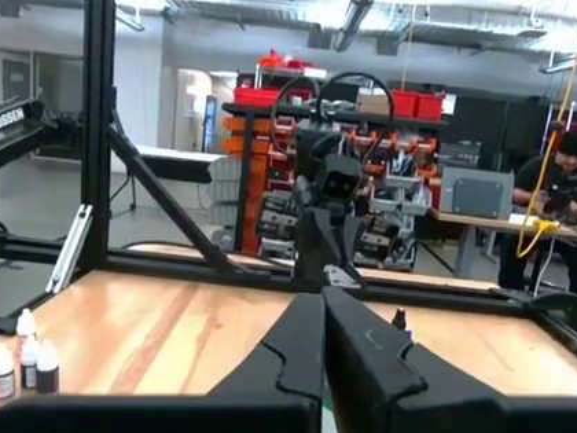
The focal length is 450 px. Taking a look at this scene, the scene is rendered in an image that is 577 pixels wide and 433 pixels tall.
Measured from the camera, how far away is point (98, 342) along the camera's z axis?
1.630 ft

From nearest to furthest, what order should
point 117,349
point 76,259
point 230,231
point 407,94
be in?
point 117,349 → point 76,259 → point 407,94 → point 230,231

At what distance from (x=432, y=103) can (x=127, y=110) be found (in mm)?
3474

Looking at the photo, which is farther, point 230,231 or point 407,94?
point 230,231

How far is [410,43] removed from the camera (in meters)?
4.29

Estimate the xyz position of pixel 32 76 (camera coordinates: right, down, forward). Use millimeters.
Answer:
(-2551, -1392, 4381)

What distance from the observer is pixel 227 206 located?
9.019ft

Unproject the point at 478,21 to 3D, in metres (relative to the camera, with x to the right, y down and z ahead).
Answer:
(1.748, -1.792, 4.163)

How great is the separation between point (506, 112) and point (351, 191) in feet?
12.70

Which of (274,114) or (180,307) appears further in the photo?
(274,114)

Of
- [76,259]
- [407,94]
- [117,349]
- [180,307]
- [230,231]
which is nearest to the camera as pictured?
[117,349]

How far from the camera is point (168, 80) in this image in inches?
180.89

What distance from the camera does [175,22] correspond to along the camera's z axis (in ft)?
14.83

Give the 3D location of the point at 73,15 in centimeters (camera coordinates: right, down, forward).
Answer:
(-209.3, -194.8, 430.6)

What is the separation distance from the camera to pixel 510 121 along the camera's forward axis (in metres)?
3.88

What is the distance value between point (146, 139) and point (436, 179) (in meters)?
3.35

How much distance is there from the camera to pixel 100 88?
666 mm

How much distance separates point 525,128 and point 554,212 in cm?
175.3

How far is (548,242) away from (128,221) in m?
2.94

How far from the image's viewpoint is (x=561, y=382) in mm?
523

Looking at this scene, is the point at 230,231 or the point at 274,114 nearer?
the point at 274,114

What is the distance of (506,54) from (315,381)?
4.93 m

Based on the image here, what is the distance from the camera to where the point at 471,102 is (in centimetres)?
392.5
